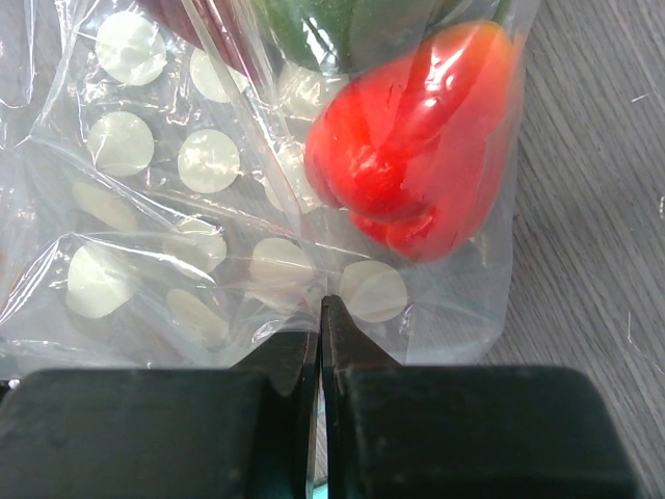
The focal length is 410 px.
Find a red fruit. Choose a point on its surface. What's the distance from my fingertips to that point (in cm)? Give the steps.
Where the fingertips would meet: pixel (320, 303), depth ≈ 14.9 cm
Red fruit: pixel (396, 146), depth ≈ 11.4 cm
Forward = object depth − fingertip depth = 11.4 − 14.9 = -3.5 cm
Right of the fingertips ≈ 2.2 cm
Down from the fingertips ≈ -4.8 cm
Total distance = √(forward² + right² + down²) = √((-3.5)² + 2.2² + (-4.8)²) = 6.3 cm
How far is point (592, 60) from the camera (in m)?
0.146
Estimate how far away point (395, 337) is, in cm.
17.7
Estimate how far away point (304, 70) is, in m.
0.158
